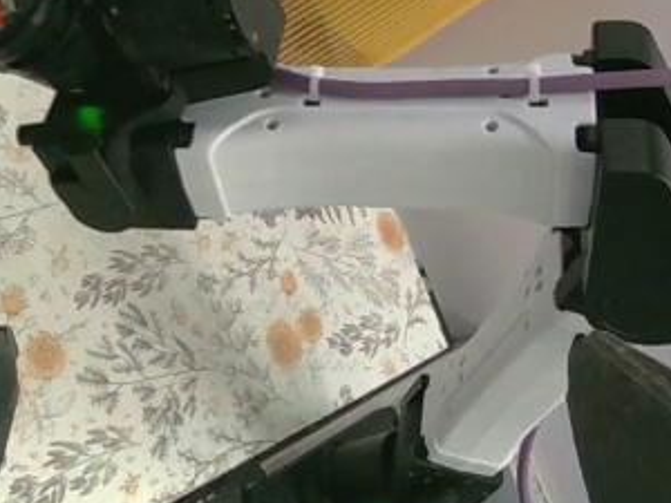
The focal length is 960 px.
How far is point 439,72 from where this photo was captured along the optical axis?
41.8 centimetres

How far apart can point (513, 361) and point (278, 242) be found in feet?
1.008

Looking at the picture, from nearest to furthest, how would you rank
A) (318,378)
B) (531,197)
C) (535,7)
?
(531,197) → (318,378) → (535,7)

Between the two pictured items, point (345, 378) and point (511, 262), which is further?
point (511, 262)

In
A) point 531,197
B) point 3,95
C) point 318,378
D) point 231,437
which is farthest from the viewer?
point 318,378

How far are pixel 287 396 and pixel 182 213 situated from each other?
1.095 feet

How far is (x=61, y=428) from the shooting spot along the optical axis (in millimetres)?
574

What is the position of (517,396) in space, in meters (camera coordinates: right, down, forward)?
(0.102, 0.081, 0.546)

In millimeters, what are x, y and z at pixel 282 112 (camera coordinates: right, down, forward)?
(-23, -60, 413)

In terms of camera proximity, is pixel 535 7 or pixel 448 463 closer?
pixel 448 463

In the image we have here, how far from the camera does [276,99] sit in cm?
41.5

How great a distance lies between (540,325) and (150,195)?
8.30 inches

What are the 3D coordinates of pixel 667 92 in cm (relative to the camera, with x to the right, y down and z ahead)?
(14.4, -6.9, 41.8)

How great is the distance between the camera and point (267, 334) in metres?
0.744

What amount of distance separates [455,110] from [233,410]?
0.357 metres

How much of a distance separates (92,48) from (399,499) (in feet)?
1.301

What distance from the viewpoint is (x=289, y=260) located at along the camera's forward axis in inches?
31.39

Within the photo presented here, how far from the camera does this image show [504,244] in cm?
97.4

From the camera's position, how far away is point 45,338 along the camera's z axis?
587 millimetres

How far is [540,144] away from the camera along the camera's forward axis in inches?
15.33

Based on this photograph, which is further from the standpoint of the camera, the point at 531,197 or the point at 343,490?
the point at 343,490

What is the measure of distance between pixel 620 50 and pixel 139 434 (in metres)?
0.382

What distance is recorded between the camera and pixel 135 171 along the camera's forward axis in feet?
1.359
